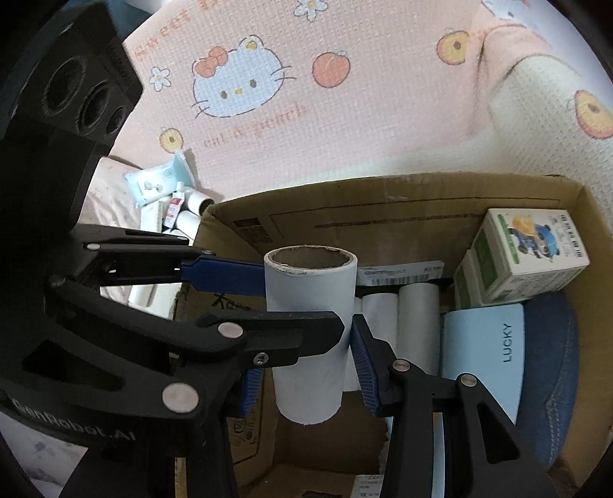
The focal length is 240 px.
What distance is the roll at 310,306 from the camera at (m)? Just the number. 0.097
From the camera's point of view, is the wipes packet at 156,183 or the light blue LUCKY box at 483,344 farther away? wipes packet
How far does the camera sit from the pink cartoon-cat blanket at 383,95 (m)? Just the number. 0.283
Distance of the roll at 310,306 relative to the pink cartoon-cat blanket at 383,95 (m)? Just the number. 0.345
